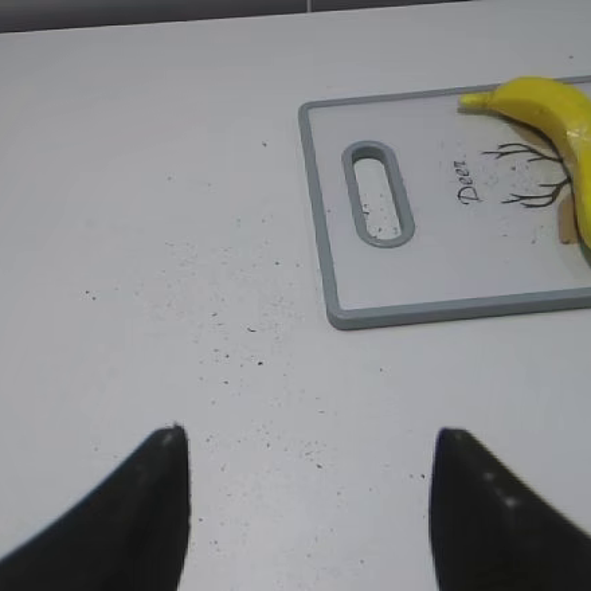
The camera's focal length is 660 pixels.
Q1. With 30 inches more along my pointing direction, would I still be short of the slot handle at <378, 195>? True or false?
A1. false

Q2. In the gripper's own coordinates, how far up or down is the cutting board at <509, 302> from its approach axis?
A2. down by 7.1 centimeters

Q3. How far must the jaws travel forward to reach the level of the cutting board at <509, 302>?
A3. 28.2 centimeters

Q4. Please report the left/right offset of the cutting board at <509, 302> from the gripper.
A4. right by 12.7 centimeters

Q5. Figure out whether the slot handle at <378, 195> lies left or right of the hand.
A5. right

